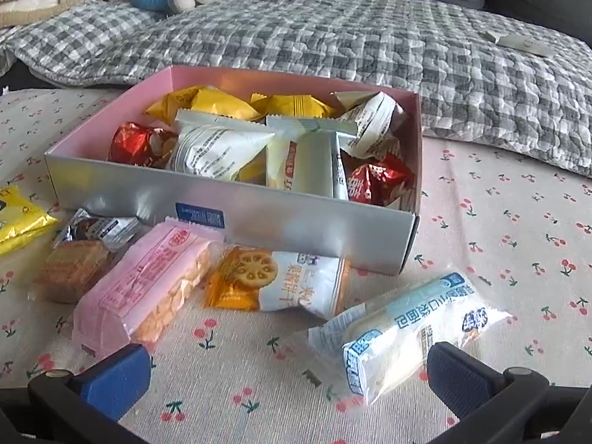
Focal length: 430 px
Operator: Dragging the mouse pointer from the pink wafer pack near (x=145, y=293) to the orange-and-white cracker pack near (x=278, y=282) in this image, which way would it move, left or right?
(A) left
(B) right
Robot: (B) right
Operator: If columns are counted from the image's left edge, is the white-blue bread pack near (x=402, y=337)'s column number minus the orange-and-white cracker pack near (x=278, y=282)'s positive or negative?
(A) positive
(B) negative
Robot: (A) positive
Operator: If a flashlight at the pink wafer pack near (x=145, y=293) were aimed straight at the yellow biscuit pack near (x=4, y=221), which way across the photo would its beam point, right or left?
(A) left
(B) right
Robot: (A) left
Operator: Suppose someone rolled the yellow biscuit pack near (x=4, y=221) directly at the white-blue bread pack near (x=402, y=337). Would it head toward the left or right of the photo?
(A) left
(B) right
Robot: (B) right
